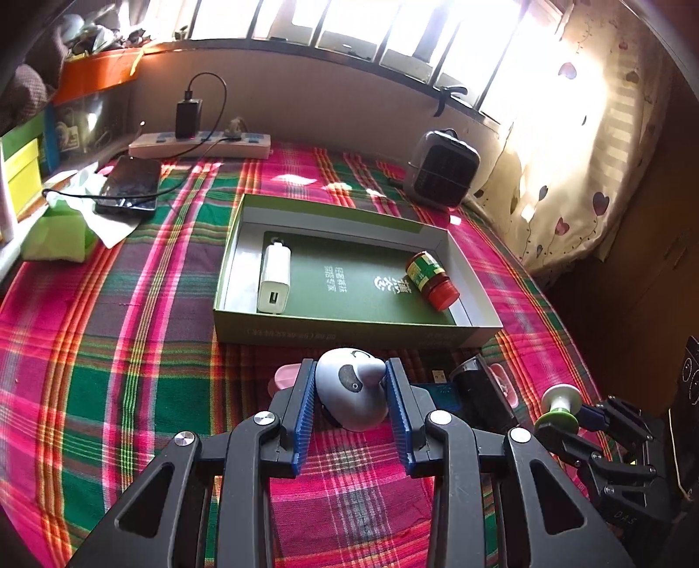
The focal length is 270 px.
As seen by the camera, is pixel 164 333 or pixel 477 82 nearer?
pixel 164 333

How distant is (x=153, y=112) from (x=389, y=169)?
0.558m

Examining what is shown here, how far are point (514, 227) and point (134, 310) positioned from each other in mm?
742

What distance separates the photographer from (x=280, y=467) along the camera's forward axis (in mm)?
65

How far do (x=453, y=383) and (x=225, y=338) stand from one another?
6.66 inches

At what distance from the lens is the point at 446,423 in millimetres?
74

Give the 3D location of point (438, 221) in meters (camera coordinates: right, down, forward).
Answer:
(0.149, -0.126, 0.420)

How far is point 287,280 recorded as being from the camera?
0.589ft

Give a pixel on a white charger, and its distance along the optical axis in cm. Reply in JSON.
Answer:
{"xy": [275, 278], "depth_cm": 17.7}

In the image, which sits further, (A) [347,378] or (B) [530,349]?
(B) [530,349]

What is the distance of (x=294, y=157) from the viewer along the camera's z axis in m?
0.430

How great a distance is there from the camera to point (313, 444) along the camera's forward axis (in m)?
0.145

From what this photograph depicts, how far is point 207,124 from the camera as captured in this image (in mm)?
428

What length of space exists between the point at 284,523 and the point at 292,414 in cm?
9.0

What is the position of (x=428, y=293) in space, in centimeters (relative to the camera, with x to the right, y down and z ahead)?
(7.6, -0.3, 25.1)

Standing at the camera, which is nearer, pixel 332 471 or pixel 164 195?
pixel 332 471

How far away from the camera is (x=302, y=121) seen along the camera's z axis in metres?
0.478

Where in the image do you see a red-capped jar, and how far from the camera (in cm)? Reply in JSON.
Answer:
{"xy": [430, 275], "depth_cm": 24.8}

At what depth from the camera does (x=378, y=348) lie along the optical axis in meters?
0.204
